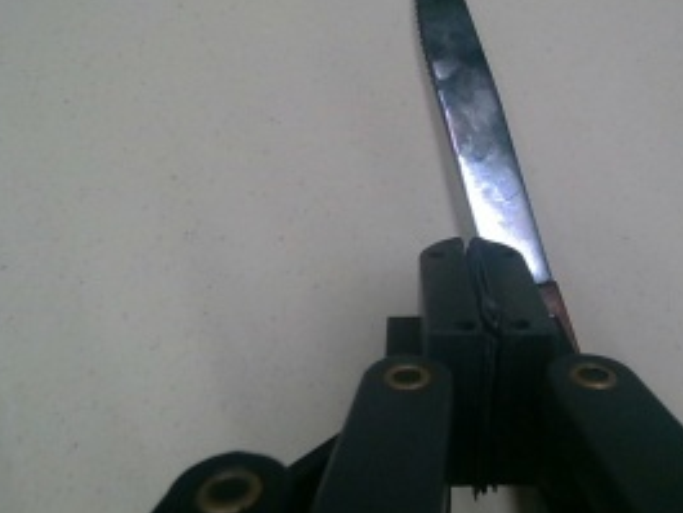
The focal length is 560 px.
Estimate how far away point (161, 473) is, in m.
0.10
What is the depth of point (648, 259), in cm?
12.5
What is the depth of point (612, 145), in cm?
13.6
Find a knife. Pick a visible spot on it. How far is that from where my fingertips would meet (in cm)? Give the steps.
Where the fingertips would meet: at (463, 282), depth: about 11.2 cm
Knife: at (460, 73), depth: about 13.8 cm
Ahead = object depth - fingertip depth = 13.8 - 11.2 = 2.6 cm
Right of the fingertips: about 0.1 cm
Down from the fingertips: about -5.0 cm
Total distance = sqrt(ahead^2 + right^2 + down^2) = sqrt(2.6^2 + 0.1^2 + (-5.0)^2) = 5.6 cm
